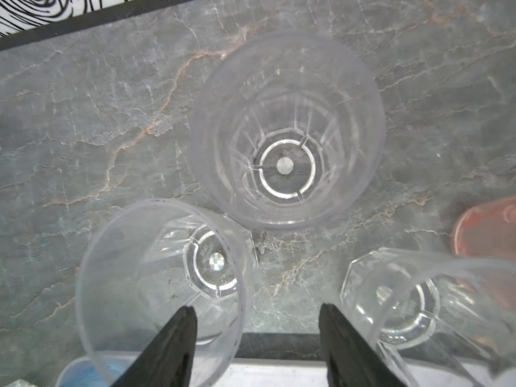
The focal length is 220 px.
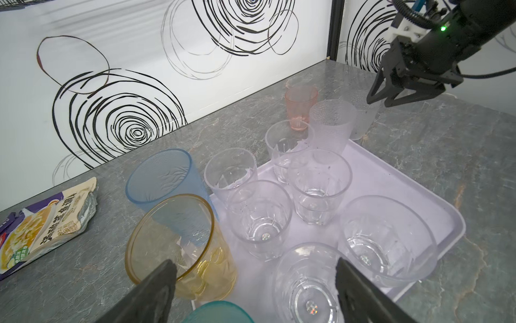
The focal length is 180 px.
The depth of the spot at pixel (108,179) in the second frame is 46.0cm.
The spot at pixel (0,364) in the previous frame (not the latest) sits 21.4cm from the camera.
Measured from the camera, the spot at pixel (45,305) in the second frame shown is 28.6cm away.
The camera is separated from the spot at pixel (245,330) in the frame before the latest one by 17.7cm.
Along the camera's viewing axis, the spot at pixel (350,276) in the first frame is 16.7cm out.
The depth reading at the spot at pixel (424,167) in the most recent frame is 32.9cm.
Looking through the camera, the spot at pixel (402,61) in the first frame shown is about 17.3cm away.
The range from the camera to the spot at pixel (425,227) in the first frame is 16.1cm.
